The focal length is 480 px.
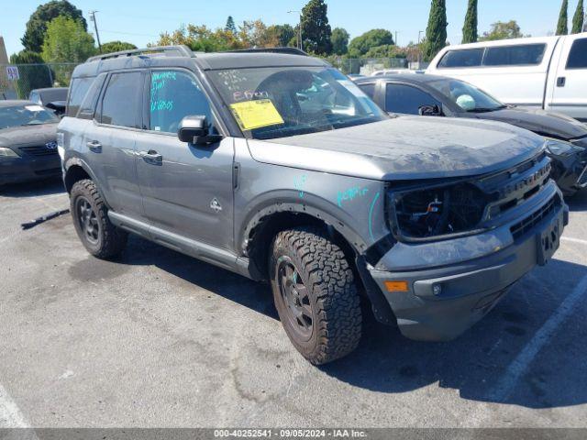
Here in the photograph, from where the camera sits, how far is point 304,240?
2.88 m

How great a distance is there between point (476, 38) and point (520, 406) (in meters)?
47.7

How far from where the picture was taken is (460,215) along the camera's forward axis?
263cm

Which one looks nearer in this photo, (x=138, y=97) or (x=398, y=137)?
(x=398, y=137)

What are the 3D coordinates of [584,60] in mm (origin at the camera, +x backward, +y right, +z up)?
(-8781, 5278, 2884)

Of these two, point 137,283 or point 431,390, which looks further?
point 137,283

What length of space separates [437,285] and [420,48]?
2493 inches

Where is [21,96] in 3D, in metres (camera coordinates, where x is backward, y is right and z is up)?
(-24.08, -13.52, 6.13)

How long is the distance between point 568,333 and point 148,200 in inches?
130

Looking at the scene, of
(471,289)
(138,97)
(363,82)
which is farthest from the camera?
(363,82)

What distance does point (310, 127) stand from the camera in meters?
3.45

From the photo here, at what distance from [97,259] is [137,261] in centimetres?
45

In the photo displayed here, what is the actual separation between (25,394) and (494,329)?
10.1ft

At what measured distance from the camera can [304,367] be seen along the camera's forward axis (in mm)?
3119

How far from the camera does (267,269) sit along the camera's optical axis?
339cm

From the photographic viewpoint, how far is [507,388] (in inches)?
110

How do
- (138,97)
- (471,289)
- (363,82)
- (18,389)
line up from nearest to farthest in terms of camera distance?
(471,289)
(18,389)
(138,97)
(363,82)

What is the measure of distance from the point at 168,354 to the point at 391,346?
1525 millimetres

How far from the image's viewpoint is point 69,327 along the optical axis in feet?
12.3

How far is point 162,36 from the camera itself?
4294cm

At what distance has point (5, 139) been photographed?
818 centimetres

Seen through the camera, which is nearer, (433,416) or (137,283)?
(433,416)

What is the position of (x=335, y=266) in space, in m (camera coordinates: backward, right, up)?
(-2.77, 0.24, -0.26)
